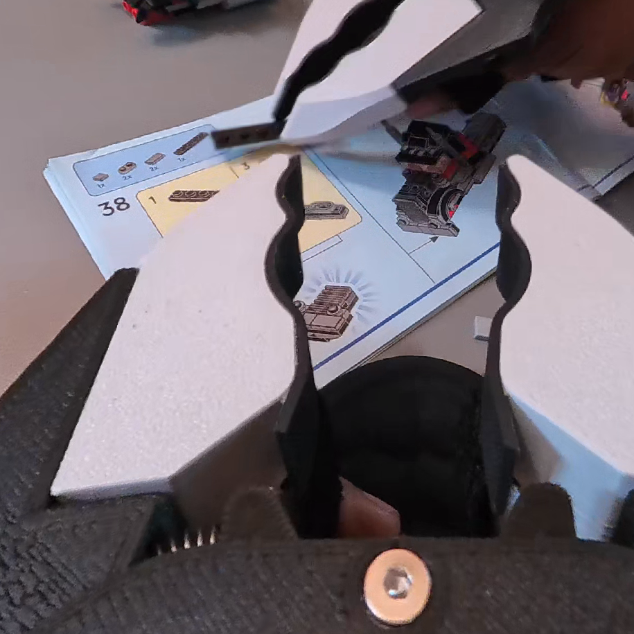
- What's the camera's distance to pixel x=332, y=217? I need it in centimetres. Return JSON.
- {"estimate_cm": 21.8}
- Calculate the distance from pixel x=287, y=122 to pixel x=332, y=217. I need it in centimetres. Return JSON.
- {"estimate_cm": 4.1}
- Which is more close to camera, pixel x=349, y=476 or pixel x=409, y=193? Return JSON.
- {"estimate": "pixel x=349, y=476"}
